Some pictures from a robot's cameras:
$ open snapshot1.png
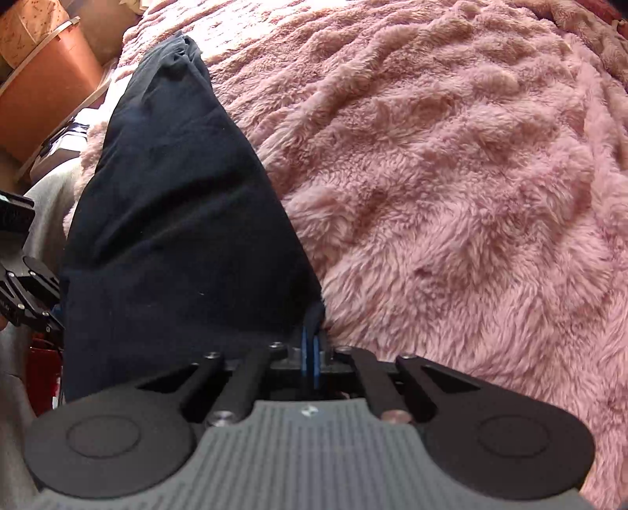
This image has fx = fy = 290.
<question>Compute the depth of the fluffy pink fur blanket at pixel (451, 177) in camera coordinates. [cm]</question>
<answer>Around 17.6 cm.</answer>
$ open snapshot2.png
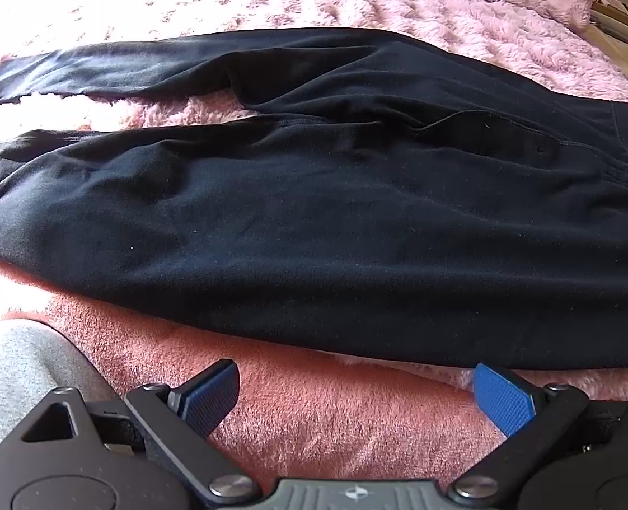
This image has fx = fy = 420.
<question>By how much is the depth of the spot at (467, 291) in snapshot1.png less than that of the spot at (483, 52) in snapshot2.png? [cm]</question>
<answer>37.7 cm.</answer>
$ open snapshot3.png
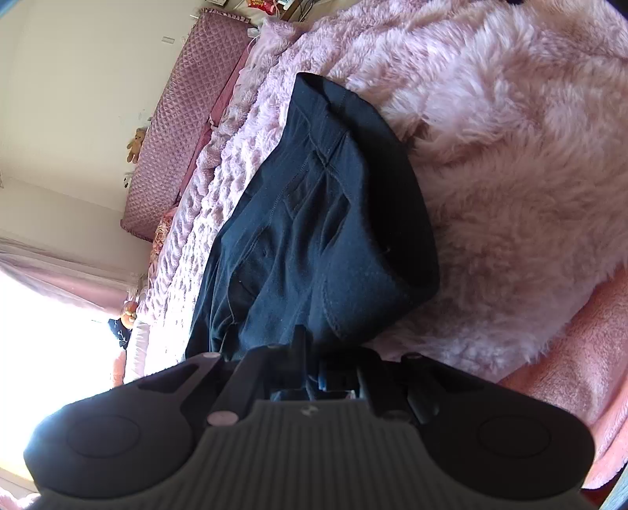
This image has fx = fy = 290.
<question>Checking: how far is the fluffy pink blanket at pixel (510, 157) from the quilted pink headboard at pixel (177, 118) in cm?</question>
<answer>Around 234.2 cm.</answer>
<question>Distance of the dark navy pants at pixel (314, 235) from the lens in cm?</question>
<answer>Around 23.3 cm.</answer>
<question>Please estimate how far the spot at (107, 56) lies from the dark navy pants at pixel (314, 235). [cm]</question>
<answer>Around 273.3 cm.</answer>
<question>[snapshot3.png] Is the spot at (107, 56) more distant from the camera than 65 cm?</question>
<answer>Yep.</answer>
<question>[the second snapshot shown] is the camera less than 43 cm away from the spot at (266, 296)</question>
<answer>Yep.</answer>
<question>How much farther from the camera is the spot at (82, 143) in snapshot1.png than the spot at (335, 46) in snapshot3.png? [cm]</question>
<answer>38.8 cm.</answer>
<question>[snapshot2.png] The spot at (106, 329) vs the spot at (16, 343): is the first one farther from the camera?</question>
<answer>Yep.</answer>
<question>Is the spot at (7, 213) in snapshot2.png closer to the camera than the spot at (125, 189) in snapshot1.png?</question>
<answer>Nope.</answer>
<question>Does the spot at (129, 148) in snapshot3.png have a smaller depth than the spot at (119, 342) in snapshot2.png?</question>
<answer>Nope.</answer>
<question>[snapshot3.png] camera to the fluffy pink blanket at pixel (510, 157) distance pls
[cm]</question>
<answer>Around 10.6 cm.</answer>
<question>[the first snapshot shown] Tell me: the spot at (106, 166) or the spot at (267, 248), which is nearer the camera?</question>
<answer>The spot at (267, 248).</answer>
